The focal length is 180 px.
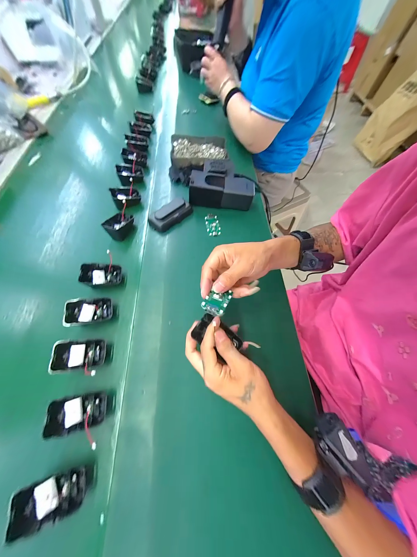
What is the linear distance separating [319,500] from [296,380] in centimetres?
13.1

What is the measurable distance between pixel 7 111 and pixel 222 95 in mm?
641

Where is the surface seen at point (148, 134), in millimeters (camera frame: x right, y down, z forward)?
(-204, -485, 593)

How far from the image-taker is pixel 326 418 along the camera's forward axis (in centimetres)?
22.0

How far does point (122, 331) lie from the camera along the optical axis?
0.33 m

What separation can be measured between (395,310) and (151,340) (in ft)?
1.20

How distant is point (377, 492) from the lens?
42.5 centimetres

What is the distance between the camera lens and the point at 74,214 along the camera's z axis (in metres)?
0.44

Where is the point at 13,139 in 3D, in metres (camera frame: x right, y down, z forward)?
(-0.610, -0.435, 0.548)

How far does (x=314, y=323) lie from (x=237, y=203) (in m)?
0.33

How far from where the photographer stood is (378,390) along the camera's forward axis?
0.30m

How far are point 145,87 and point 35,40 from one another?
0.64 metres

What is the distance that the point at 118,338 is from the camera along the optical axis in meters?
0.32

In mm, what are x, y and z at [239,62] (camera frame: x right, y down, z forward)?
(106, -731, 595)

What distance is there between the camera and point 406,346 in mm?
226

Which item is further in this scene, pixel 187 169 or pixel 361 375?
pixel 187 169

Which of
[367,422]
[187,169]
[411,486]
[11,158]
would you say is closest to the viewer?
[411,486]

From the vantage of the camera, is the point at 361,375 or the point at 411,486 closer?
the point at 411,486

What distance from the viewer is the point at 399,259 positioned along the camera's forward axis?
0.738 feet

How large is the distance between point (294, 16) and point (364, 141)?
208.9 centimetres

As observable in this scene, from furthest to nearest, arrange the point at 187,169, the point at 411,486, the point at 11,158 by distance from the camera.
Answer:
1. the point at 11,158
2. the point at 187,169
3. the point at 411,486

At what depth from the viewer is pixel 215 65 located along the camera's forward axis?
57.2cm

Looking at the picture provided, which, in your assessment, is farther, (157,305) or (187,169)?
(187,169)
